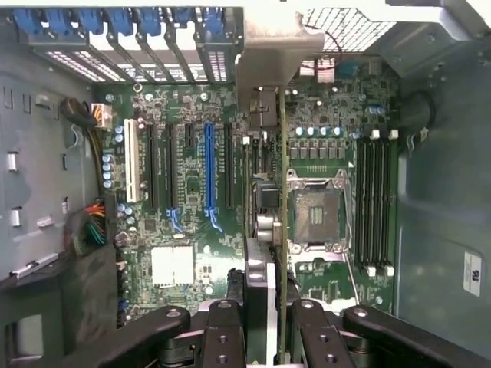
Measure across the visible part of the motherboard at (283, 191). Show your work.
True span ≈ 30.4 cm
Edges: (116, 198), (395, 188)
Span in the image = sqrt((395 - 116)^2 + (198 - 188)^2) = 279 px
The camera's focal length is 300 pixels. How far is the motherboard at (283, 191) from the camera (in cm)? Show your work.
Distance from the camera = focal length * true span / span in the image = 300 * 30.4 / 279 = 32.7 cm
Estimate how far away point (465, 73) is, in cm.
22.4
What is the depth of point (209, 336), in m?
0.085
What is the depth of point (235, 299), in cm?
11.7
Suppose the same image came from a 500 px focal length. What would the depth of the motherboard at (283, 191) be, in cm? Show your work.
Distance from the camera = focal length * true span / span in the image = 500 * 30.4 / 279 = 54.5 cm
